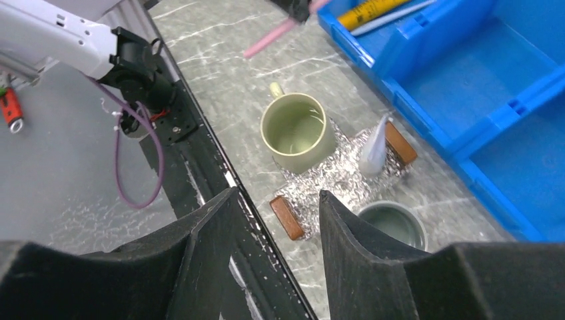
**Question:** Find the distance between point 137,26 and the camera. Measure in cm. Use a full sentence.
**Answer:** In camera coordinates, point 137,26 has a depth of 62.4 cm.

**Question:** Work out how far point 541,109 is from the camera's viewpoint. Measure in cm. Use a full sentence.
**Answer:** Point 541,109 lies at roughly 40.6 cm from the camera.

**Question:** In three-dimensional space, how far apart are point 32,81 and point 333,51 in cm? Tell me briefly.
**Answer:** Straight-line distance, point 32,81 to point 333,51: 68.3 cm.

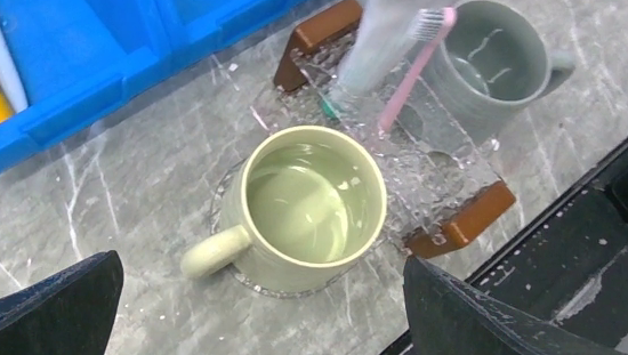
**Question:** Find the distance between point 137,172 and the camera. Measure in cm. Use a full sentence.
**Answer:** In camera coordinates, point 137,172 has a depth of 36.4 cm.

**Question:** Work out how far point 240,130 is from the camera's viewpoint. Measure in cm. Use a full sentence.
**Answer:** Point 240,130 lies at roughly 39.7 cm from the camera.

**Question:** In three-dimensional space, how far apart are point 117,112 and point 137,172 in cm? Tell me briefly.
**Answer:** Straight-line distance, point 117,112 to point 137,172: 5.2 cm.

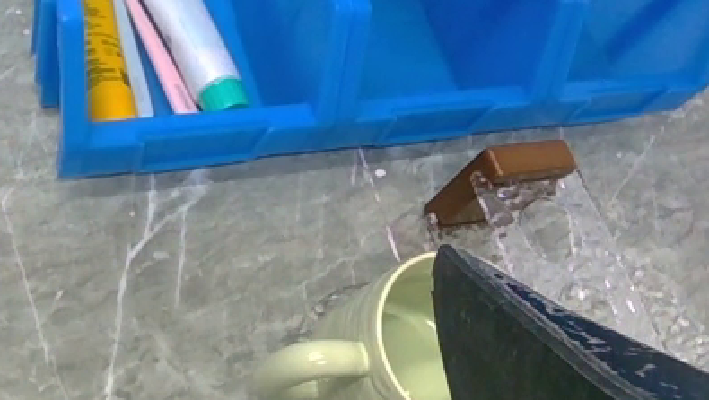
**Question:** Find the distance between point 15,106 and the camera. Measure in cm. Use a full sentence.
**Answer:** In camera coordinates, point 15,106 has a depth of 42.4 cm.

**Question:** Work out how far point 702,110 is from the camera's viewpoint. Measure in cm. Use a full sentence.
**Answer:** Point 702,110 lies at roughly 66.9 cm from the camera.

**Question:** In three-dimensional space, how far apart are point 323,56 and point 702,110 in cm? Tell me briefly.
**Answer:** Straight-line distance, point 323,56 to point 702,110: 38.6 cm.

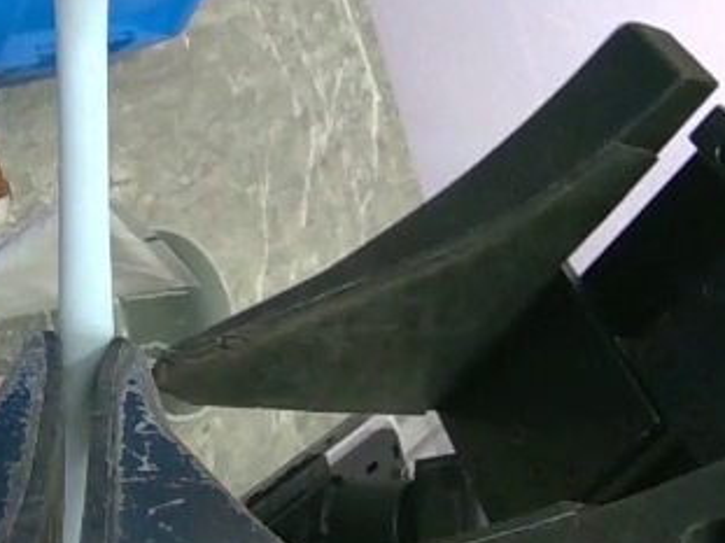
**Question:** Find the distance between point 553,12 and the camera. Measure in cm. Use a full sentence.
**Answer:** In camera coordinates, point 553,12 has a depth of 81.6 cm.

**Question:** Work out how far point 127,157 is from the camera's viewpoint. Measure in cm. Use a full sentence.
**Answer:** Point 127,157 lies at roughly 57.3 cm from the camera.

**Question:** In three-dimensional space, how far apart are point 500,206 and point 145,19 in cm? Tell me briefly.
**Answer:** Straight-line distance, point 500,206 to point 145,19: 36.7 cm.

